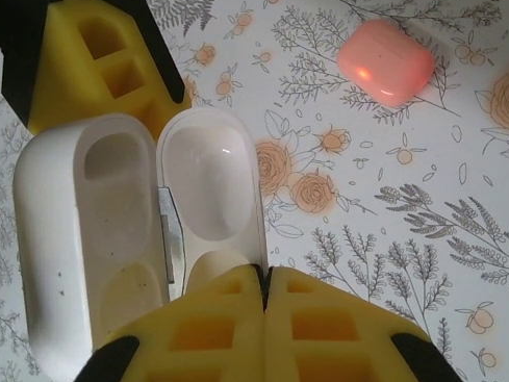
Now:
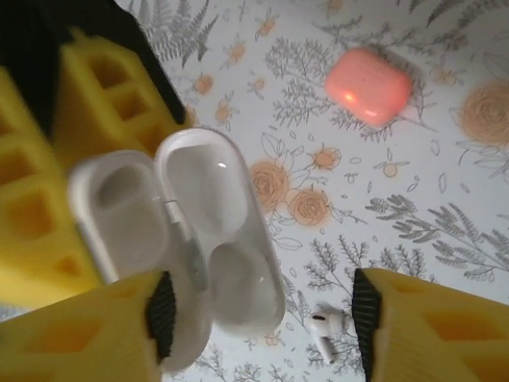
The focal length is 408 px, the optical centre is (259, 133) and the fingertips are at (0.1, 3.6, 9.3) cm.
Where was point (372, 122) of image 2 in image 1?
[387, 102]
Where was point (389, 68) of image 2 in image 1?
[410, 43]
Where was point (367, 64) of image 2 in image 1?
[386, 38]
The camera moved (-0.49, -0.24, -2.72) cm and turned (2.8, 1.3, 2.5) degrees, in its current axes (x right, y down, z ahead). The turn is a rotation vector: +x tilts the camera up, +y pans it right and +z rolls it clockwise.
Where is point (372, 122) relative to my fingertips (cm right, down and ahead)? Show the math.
Same point in image 1: (387, 102)
Lens distortion: small
With the camera's turn undone = (387, 102) rotated by (-2.8, -1.3, -2.5) degrees = (376, 117)
Disparity in y = 117 - 122 = -5 px, too small to triangulate
Estimated depth ≈ 29.1 cm
Right of the camera = (x - centre x) · depth / focal length = (372 - 259) · 29.1 / 408 = 8.1 cm
Down from the camera = (y - centre y) · depth / focal length = (122 - 133) · 29.1 / 408 = -0.8 cm
From the fingertips = (right, down, depth) - fingertips = (8.1, -0.8, 29.1) - (0.1, 3.6, 9.3) = (8.0, -4.4, 19.8) cm
Would closing now pinch that exact spot? no
